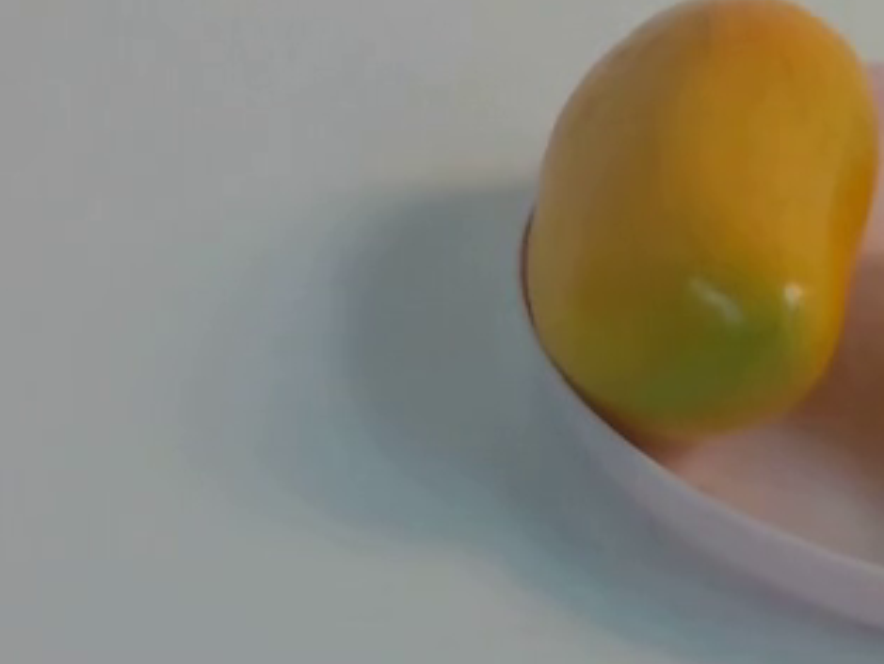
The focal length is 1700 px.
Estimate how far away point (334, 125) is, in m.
0.434
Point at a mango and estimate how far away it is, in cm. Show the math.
Location: (713, 153)
Edges: (542, 178), (858, 253)
Apparent size = sqrt((858 - 542)**2 + (253 - 178)**2) = 325 px
Real size ~ 5.8 cm
Depth = focal length * real size / apparent size = 1700 * 5.8 / 325 = 30.3 cm
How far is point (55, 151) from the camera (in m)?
0.429
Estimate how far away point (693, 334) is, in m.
0.285
